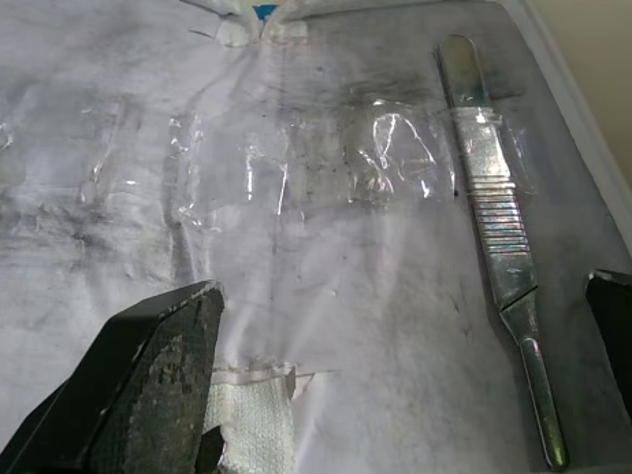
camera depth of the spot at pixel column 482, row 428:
3in
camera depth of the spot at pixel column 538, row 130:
5in
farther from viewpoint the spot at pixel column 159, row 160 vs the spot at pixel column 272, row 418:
the spot at pixel column 159, row 160
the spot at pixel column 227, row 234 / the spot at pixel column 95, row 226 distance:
1in
